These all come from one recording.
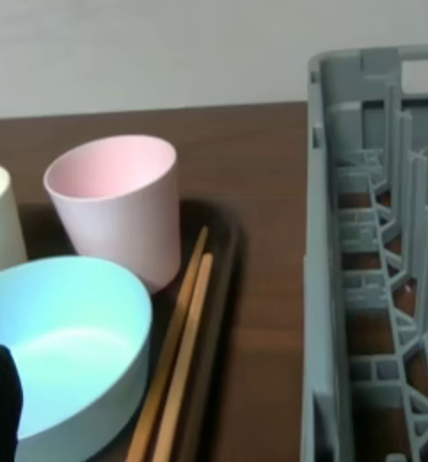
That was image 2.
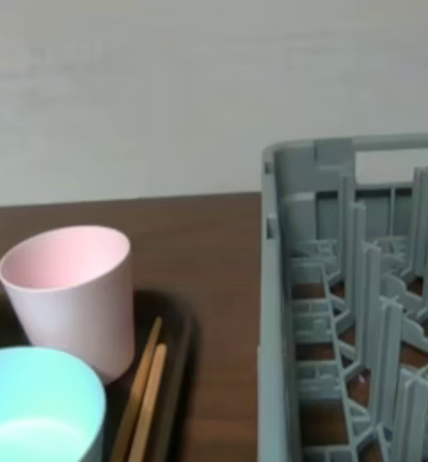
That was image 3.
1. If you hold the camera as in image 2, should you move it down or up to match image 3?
up
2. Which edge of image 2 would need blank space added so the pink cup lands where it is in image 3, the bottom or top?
top
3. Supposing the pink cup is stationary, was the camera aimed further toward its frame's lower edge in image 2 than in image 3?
yes
